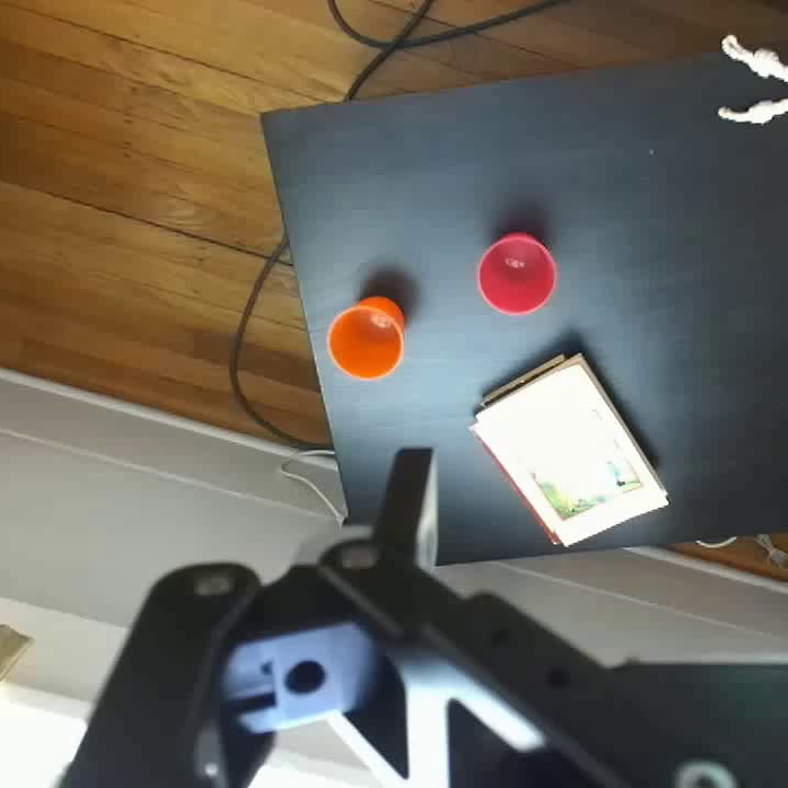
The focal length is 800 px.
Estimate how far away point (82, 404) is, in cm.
137.9
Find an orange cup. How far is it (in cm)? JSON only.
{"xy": [362, 337], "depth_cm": 87.6}
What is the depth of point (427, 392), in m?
0.919
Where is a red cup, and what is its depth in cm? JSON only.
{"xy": [518, 271], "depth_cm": 86.3}
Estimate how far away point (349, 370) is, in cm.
83.4
